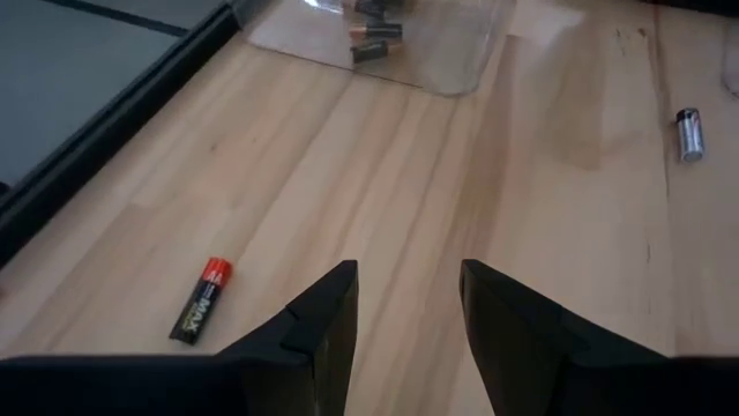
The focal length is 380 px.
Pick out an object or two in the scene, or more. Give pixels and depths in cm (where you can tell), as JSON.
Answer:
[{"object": "red-banded battery", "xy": [203, 302], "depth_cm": 20.3}, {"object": "silvery battery", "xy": [689, 132], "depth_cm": 28.1}, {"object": "clear tray", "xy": [381, 42]}]

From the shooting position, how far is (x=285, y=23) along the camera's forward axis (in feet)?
1.159

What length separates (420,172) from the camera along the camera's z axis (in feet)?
0.882

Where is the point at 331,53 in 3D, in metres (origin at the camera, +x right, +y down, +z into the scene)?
(-0.036, -0.140, 0.332)

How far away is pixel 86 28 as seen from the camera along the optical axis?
68.70 inches

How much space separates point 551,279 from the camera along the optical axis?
0.743 feet

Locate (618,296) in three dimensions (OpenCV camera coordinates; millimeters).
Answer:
(147, 51, 221)

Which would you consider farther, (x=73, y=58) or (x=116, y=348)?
(x=73, y=58)

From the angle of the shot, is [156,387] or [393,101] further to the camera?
[393,101]

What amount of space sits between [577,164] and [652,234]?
6.7 cm

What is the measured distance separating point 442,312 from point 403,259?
3.9 cm

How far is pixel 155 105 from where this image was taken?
0.295 meters

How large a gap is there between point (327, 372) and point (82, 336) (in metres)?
0.206

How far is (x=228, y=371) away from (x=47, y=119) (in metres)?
1.900

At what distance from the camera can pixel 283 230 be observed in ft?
0.790

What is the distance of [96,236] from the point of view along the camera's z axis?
0.776 feet

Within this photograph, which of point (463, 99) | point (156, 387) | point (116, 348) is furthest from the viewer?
point (463, 99)

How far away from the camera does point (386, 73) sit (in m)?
0.323
